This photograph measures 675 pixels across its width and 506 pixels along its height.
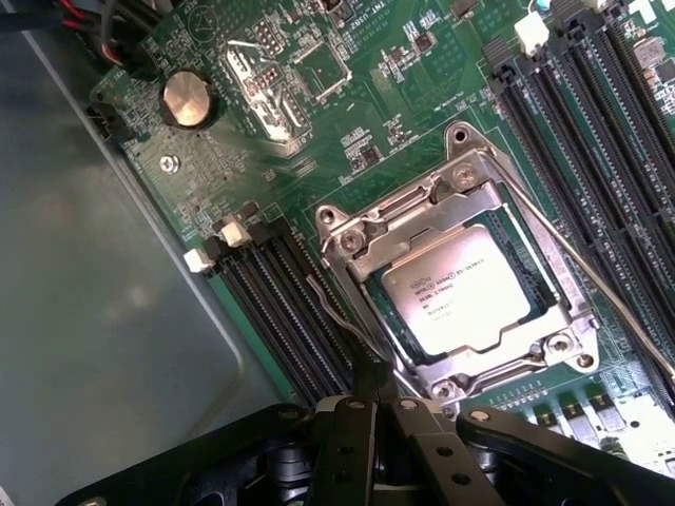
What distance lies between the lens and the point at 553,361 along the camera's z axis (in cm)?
15.0

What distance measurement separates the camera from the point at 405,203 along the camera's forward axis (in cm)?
14.5

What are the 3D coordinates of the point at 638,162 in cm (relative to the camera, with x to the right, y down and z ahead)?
(9.4, -3.0, 12.9)

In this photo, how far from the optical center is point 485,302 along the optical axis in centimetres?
14.7

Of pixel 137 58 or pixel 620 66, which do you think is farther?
pixel 137 58

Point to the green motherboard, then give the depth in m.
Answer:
(348,127), 0.150 m

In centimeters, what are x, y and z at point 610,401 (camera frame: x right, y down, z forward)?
(10.2, 5.3, 15.3)

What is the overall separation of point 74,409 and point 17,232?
0.056 meters

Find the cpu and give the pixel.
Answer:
(456,288)

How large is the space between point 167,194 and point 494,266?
0.437 feet

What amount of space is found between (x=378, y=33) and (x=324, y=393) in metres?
0.142

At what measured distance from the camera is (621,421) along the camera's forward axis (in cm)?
15.3

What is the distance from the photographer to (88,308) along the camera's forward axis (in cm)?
13.1

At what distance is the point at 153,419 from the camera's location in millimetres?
131

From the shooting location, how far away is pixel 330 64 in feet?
0.479

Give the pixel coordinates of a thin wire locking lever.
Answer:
(338, 319)

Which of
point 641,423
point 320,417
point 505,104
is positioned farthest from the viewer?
point 641,423

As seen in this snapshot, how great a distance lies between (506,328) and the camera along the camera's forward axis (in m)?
0.148

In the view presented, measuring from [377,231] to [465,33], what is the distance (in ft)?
0.236

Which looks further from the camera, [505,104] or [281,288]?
[281,288]
